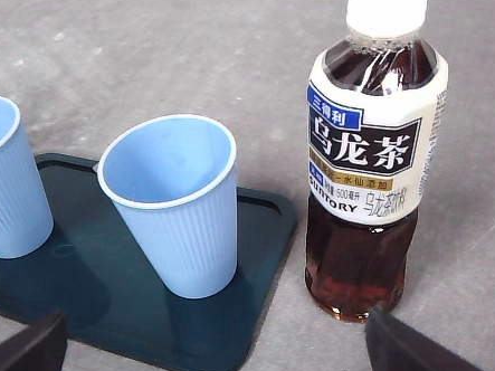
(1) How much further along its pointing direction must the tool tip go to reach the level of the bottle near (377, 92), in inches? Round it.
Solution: around 4 in
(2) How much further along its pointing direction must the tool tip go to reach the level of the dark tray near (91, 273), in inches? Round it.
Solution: around 9 in
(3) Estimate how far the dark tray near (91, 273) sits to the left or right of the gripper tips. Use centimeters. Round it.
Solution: left: 9 cm
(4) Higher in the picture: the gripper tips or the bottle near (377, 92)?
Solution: the bottle near (377, 92)
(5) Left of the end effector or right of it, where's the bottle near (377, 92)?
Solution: right
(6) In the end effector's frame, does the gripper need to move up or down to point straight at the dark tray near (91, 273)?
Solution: down
